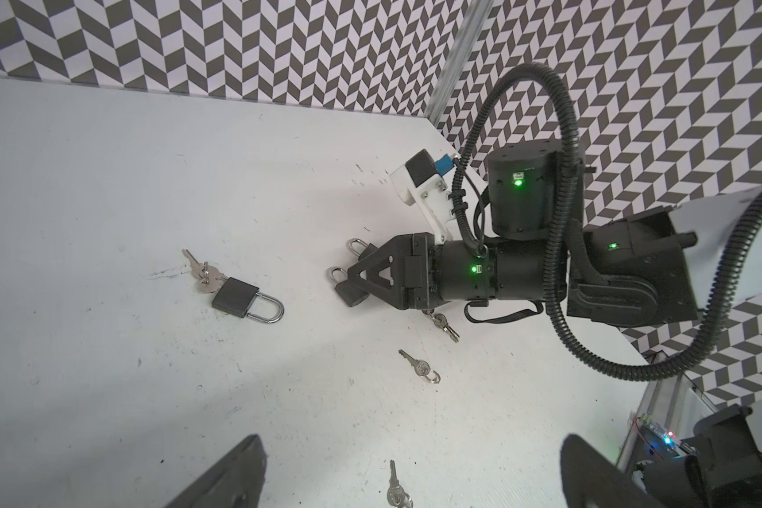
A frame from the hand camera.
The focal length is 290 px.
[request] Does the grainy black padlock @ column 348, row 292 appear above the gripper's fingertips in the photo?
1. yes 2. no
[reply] 1
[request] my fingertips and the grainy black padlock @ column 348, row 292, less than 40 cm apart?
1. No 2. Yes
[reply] 2
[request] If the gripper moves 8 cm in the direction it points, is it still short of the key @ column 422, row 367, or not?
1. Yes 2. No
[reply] 1
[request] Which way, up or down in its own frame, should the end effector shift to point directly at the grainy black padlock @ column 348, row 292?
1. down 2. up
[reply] 1
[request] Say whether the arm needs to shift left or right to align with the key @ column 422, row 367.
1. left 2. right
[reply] 2
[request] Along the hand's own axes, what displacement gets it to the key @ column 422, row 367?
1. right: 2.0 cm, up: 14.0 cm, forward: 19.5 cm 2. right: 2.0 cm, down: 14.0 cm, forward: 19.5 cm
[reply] 2
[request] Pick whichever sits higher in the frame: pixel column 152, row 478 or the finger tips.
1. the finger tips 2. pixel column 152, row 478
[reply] 1
